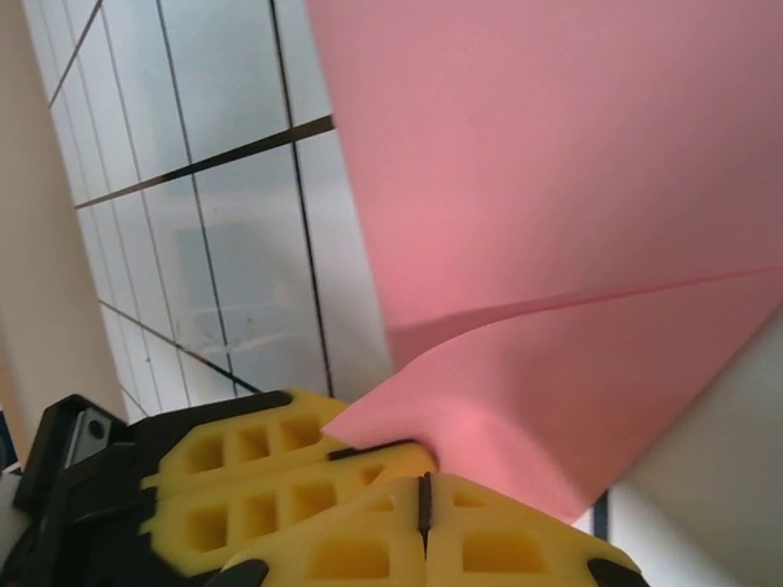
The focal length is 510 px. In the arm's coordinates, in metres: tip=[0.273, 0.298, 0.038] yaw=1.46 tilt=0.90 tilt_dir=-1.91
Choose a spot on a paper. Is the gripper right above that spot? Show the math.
Paper: pixel (568, 158)
Going straight down, the gripper lands at: (516, 456)
Gap right in the image: about 0.008 m
Gap up in the image: about 0.060 m
Image right, in the arm's axes = (cos(yaw), sin(yaw)) = (cos(1.46), sin(1.46)) = (0.111, 0.994)
Image up, in the arm's axes = (-sin(yaw), cos(yaw)) = (-0.994, 0.111)
Move = gap right * image right + gap up * image up = 0.008 * (0.111, 0.994) + 0.060 * (-0.994, 0.111) = (-0.059, 0.015) m
Goal = tip + move = (0.273, 0.298) + (-0.059, 0.015) = (0.214, 0.313) m
Distance to move = sqrt((-0.059)^2 + 0.015^2) = 0.061 m
Lined up (within 0.02 m)? 0.061 >= 0.02, so no
